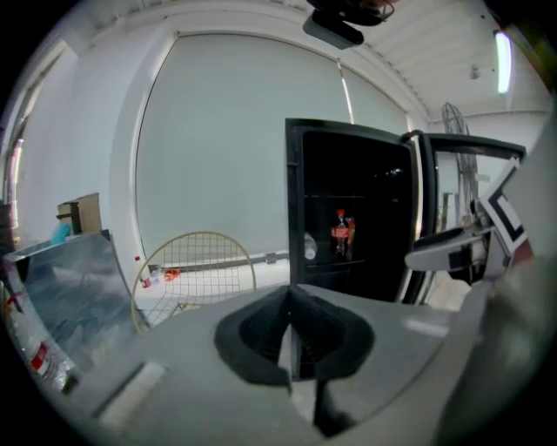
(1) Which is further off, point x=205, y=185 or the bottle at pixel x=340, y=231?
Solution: Point x=205, y=185, it's more distant.
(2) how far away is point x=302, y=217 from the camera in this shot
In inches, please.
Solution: 11.0 inches or so.
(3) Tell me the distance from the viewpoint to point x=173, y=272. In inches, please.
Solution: 29.8 inches from the camera.
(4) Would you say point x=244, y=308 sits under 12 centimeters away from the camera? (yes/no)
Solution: yes
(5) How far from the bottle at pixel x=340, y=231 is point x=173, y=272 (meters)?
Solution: They're about 1.098 meters apart.
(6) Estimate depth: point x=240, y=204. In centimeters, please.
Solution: Maybe 84.3 centimeters.
